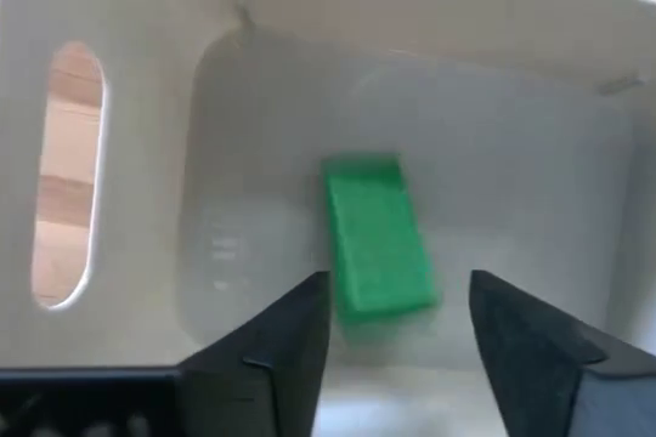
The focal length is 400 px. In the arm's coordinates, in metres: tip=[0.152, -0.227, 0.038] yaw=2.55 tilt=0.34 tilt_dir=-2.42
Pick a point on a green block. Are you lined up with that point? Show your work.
Green block: at (382, 274)
Going straight down, the gripper lands at: (389, 270)
Error right in the picture ~ -0.002 m
Error up in the picture ~ -0.002 m
Picture right, in the arm's axes = (cos(yaw), sin(yaw)) = (cos(2.55), sin(2.55)) = (-0.830, 0.558)
Picture up, in the arm's axes = (-sin(yaw), cos(yaw)) = (-0.558, -0.830)
Move = error right * picture right + error up * picture up = -0.002 * (-0.830, 0.558) + (-0.002) * (-0.558, -0.830) = (0.003, 0.001) m
Goal = tip + move = (0.152, -0.227) + (0.003, 0.001) = (0.155, -0.226) m
Distance to move = sqrt(0.003**2 + 0.001**2) = 0.003 m
Lined up (within 0.02 m)? 0.003 < 0.02, so yes
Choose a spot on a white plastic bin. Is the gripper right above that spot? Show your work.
White plastic bin: at (558, 108)
Going straight down, the gripper lands at: (389, 270)
Error right in the picture ~ 0.073 m
Error up in the picture ~ 0.063 m
Picture right, in the arm's axes = (cos(yaw), sin(yaw)) = (cos(2.55), sin(2.55)) = (-0.830, 0.558)
Picture up, in the arm's axes = (-sin(yaw), cos(yaw)) = (-0.558, -0.830)
Move = error right * picture right + error up * picture up = 0.073 * (-0.830, 0.558) + 0.063 * (-0.558, -0.830) = (-0.096, -0.012) m
Goal = tip + move = (0.152, -0.227) + (-0.096, -0.012) = (0.056, -0.239) m
Distance to move = sqrt((-0.096)**2 + (-0.012)**2) = 0.097 m
Lined up (within 0.02 m)? 0.097 >= 0.02, so no
